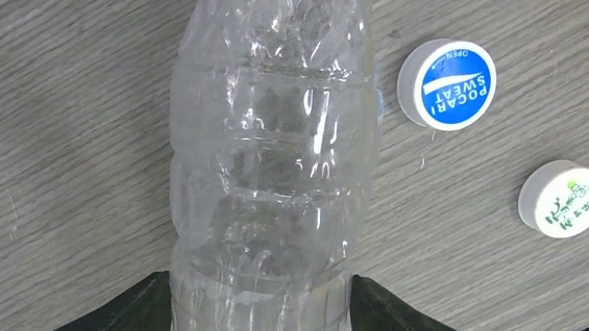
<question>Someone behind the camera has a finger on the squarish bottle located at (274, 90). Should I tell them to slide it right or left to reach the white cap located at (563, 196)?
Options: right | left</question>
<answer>right</answer>
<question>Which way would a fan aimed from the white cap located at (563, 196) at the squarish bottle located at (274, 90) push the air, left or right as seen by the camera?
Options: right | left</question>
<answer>left</answer>
